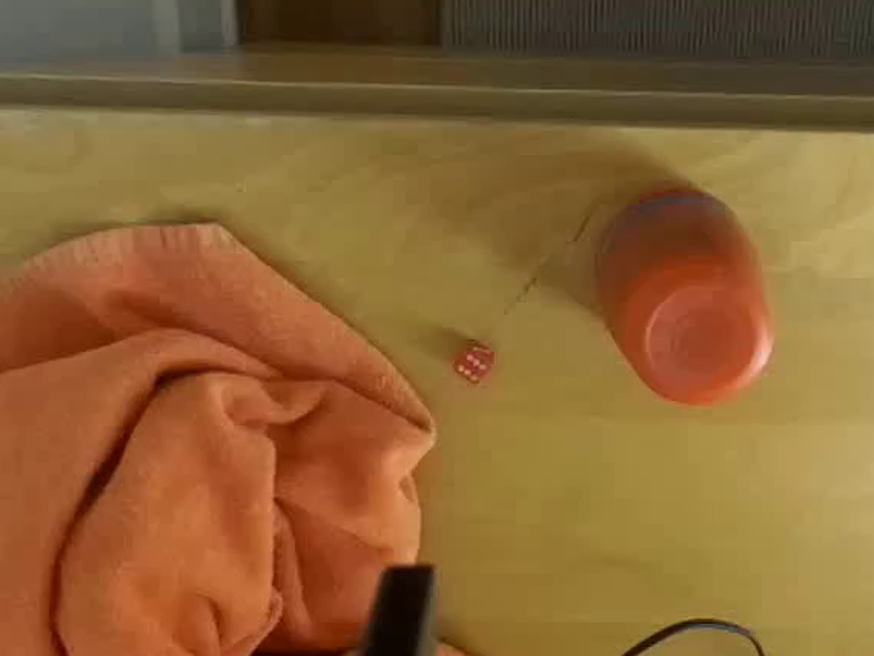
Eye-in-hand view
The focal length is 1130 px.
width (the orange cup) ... 6.4 cm
